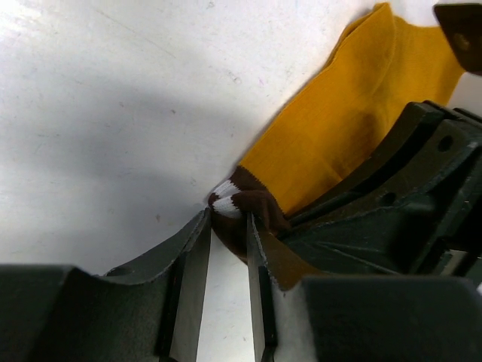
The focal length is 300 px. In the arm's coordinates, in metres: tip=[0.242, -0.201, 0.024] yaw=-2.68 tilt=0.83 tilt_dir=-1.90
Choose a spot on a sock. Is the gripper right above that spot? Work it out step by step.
Sock: at (387, 63)
Where the gripper would land: (222, 214)
Offset right in the image ≈ 0.122 m
Offset up in the image ≈ 0.077 m
Image right, in the arm's axes = (cos(yaw), sin(yaw)) = (cos(-2.68), sin(-2.68)) = (-0.895, -0.445)
Image up, in the arm's axes = (-sin(yaw), cos(yaw)) = (0.445, -0.895)
Move = offset right × image right + offset up × image up = 0.122 × (-0.895, -0.445) + 0.077 × (0.445, -0.895) = (-0.075, -0.123) m
Goal = tip + move = (0.242, -0.201) + (-0.075, -0.123) = (0.167, -0.324) m
Length of the move = √((-0.075)² + (-0.123)²) = 0.144 m
Lined up (within 0.02 m)? 0.144 ≥ 0.02, so no
